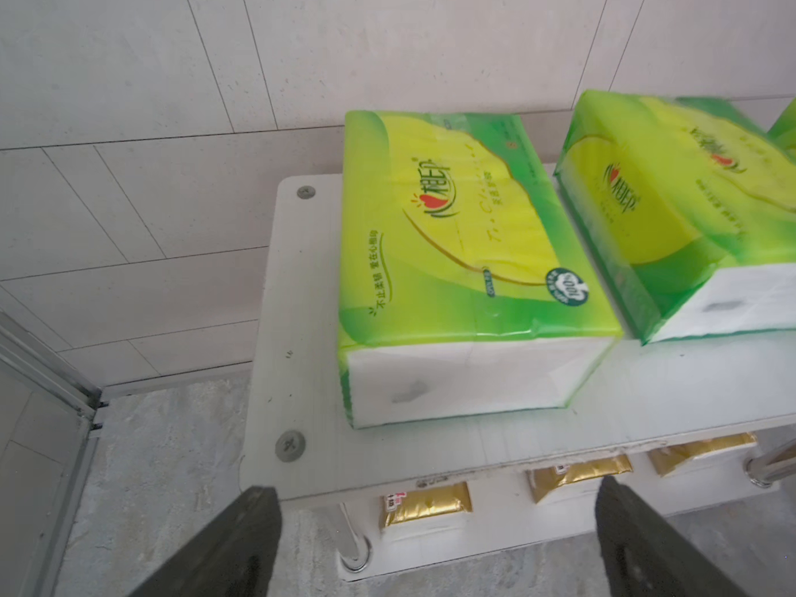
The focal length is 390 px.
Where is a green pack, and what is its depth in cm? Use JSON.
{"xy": [728, 244], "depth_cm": 15.3}
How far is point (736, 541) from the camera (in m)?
0.447
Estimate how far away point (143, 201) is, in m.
0.362
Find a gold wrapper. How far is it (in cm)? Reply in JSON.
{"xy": [430, 502], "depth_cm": 32.9}
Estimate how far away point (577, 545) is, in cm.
43.5
